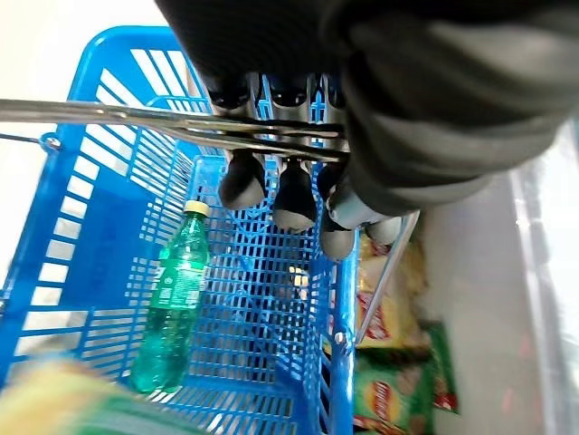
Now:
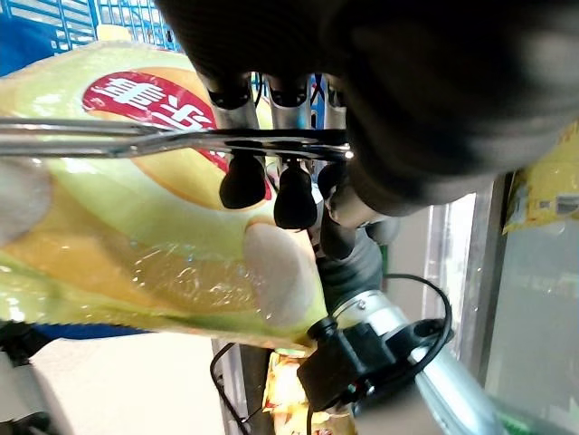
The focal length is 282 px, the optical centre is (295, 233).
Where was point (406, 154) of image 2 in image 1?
on the gripper
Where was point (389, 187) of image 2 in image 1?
on the gripper
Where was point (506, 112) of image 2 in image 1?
on the gripper
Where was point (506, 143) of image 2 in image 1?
on the gripper
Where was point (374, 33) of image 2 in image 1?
on the gripper
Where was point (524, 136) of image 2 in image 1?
on the gripper
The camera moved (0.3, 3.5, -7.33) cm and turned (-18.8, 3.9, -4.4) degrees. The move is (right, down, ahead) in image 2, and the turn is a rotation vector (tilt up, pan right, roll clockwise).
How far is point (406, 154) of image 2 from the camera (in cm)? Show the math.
Same point in image 1: it moves with the camera, so can't triangulate
Depth by eye ~ 6.3 cm
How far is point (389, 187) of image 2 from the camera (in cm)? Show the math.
Same point in image 1: it moves with the camera, so can't triangulate
Depth by eye ~ 7.6 cm
